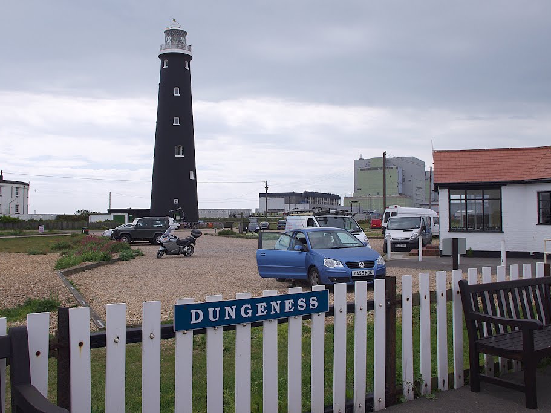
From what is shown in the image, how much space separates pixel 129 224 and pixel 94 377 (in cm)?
3238

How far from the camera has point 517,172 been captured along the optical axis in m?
21.9

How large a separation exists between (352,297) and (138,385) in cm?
637

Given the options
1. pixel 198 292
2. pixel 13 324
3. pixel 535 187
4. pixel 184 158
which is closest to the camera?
pixel 13 324

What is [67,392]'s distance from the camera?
2947 millimetres

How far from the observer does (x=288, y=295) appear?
12.4ft

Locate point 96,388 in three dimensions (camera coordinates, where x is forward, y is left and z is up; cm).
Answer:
(478, 169, -172)

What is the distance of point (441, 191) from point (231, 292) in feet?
46.6

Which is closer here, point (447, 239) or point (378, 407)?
point (378, 407)

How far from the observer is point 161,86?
55.5 m

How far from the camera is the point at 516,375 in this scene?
5120 millimetres

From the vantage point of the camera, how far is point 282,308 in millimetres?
3753

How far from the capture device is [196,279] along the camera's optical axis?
1448cm

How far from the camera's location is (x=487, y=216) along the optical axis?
2219 cm

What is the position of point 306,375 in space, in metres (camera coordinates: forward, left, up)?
(5.16, -0.31, -1.71)

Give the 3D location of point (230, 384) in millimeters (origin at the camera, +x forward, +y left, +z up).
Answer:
(4946, 436, -1736)

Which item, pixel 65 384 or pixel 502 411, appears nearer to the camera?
pixel 65 384

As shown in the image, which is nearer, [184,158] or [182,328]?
[182,328]

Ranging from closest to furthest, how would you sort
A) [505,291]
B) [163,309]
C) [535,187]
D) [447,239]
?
[505,291], [163,309], [447,239], [535,187]

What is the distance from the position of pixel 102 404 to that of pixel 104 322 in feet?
13.5

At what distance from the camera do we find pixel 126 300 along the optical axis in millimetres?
10476

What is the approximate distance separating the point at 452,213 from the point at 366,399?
64.6 feet

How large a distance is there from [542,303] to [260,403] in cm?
333
